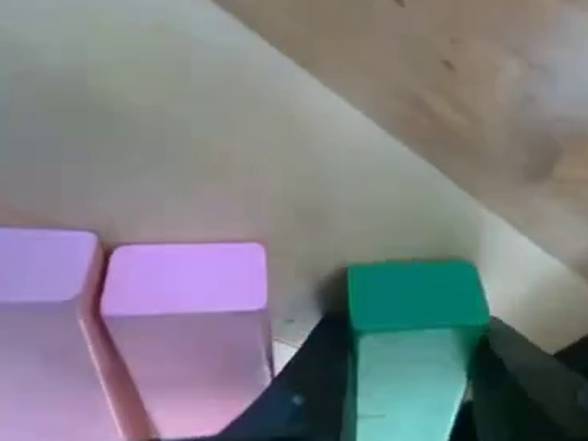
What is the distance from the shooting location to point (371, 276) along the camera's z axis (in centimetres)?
9.0

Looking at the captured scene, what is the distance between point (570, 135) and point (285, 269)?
5.0 cm

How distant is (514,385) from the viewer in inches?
2.79

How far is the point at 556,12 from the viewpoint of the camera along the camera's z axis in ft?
0.200

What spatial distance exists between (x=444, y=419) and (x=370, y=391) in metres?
0.046

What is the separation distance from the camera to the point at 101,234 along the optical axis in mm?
81

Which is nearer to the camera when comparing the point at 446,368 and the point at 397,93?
the point at 397,93

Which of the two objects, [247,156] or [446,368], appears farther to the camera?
[446,368]

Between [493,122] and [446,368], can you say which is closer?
[493,122]

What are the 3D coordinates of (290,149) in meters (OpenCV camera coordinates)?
(0.000, -0.009, 0.073)

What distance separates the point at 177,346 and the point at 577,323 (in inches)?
3.34

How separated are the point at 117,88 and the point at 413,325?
0.180 ft

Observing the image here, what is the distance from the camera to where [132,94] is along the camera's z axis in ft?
0.217

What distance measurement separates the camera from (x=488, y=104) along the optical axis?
69 mm

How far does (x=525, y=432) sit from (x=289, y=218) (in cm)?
4.6

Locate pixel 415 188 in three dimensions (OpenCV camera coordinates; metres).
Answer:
(0.019, -0.005, 0.079)

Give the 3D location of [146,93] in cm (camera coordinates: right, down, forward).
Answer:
(-1.7, -1.5, 6.6)

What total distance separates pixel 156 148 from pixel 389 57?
0.104ft

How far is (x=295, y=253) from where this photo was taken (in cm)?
8.7

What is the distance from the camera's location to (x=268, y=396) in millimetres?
71

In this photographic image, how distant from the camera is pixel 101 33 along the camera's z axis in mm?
61
